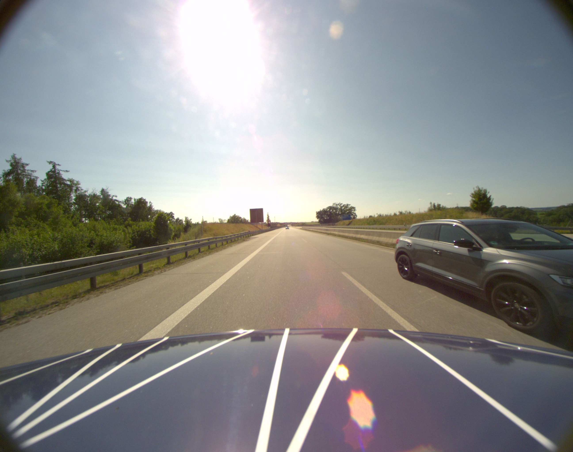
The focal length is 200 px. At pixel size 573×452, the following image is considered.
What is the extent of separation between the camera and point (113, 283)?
22.0 feet

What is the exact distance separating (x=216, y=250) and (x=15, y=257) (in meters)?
23.0

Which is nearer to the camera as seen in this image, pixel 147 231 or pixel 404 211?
pixel 147 231

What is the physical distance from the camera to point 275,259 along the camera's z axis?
400 inches

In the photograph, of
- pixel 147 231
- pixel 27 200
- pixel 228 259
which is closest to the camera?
pixel 228 259

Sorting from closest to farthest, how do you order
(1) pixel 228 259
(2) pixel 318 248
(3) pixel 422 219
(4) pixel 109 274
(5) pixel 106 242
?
(4) pixel 109 274 → (1) pixel 228 259 → (2) pixel 318 248 → (5) pixel 106 242 → (3) pixel 422 219

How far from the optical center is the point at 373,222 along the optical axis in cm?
5815

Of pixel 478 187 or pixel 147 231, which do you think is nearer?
pixel 478 187

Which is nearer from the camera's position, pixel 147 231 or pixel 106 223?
pixel 147 231

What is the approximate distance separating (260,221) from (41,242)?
59.4m

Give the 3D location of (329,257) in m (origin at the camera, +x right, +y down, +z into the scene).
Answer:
(2.16, 1.49, 10.46)

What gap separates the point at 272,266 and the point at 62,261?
32.1 m

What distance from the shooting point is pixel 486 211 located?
1252 inches

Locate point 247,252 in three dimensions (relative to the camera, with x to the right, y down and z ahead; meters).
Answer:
(-2.67, 1.57, 13.24)

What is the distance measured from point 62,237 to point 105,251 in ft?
16.7

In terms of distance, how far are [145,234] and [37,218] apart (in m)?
29.3

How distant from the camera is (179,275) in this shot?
7232 mm

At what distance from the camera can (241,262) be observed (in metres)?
9.56

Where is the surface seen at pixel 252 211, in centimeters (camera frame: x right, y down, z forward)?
(-1384, -650, 7959)

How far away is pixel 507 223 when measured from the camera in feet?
93.0

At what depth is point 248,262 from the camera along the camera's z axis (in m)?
9.62

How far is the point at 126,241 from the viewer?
3607 centimetres

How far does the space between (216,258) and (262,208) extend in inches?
2733
